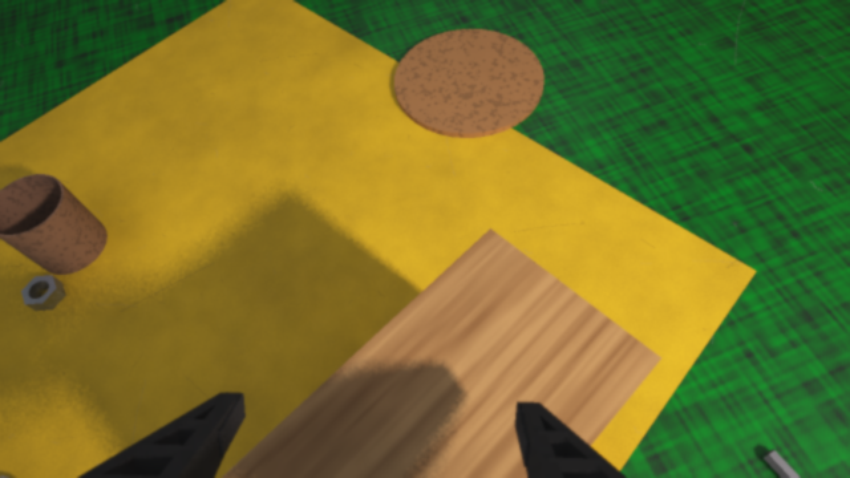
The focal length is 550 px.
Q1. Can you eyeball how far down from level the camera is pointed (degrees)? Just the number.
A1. 58

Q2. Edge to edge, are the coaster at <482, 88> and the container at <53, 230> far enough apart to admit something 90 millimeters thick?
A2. yes

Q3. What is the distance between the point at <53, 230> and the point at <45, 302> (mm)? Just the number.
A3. 39

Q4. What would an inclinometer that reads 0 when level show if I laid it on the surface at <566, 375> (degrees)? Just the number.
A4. 0

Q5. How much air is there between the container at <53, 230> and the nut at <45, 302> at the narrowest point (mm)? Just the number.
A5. 5

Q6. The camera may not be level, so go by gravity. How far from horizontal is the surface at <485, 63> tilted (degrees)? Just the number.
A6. 0

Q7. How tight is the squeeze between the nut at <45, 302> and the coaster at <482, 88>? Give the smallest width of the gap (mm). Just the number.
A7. 214

